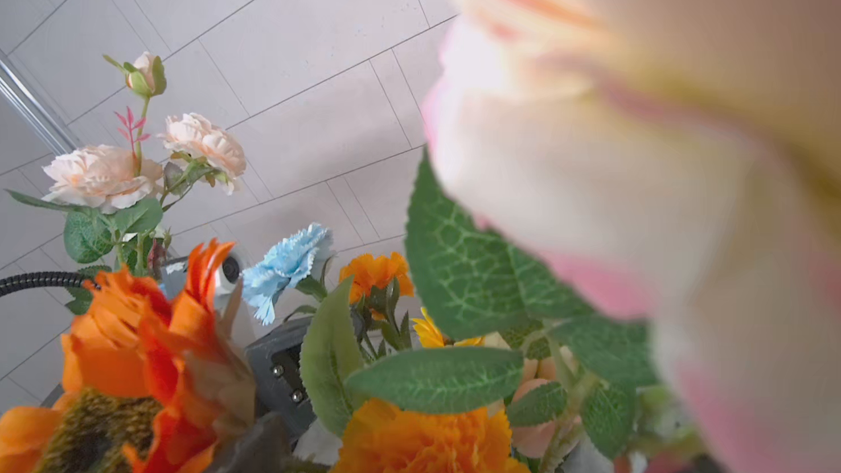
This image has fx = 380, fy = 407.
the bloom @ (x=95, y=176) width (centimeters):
4.9
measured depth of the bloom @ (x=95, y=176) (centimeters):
30.2
